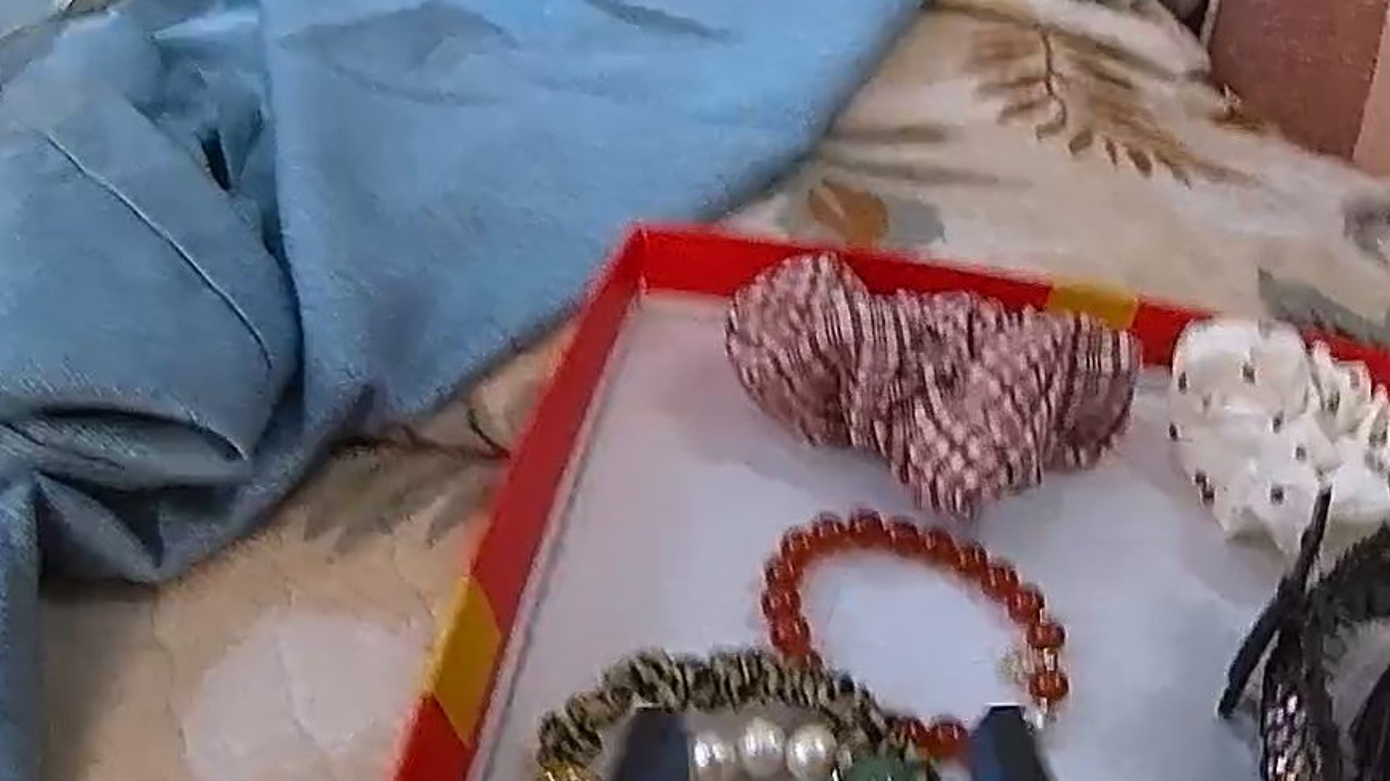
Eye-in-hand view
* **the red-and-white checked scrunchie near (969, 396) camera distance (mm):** 195
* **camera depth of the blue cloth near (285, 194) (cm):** 23
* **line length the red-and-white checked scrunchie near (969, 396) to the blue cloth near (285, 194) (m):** 0.19
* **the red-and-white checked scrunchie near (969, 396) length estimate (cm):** 10
